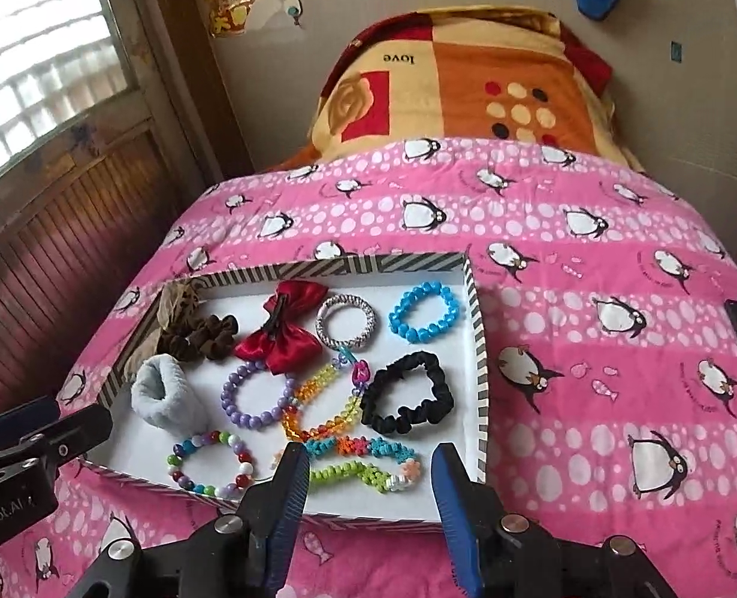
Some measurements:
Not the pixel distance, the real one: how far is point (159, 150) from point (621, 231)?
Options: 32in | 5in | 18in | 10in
32in
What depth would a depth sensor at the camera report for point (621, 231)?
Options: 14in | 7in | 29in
14in
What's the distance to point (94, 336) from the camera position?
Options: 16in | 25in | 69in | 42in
16in
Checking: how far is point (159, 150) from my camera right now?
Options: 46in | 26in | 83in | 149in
26in
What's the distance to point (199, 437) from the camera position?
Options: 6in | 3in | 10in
10in
